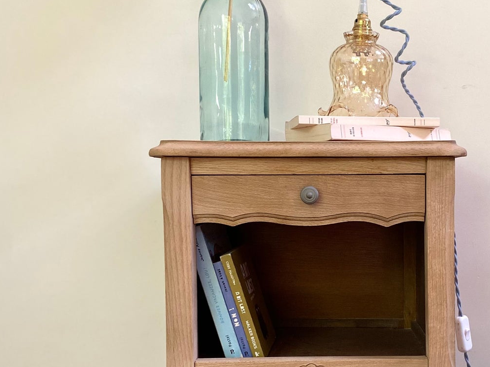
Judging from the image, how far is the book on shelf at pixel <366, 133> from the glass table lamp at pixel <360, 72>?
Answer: Around 0.196 m
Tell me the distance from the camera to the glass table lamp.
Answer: Around 1.191 m
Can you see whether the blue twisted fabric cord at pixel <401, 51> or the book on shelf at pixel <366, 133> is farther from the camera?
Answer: The blue twisted fabric cord
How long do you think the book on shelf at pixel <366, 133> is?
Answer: Around 0.225 m
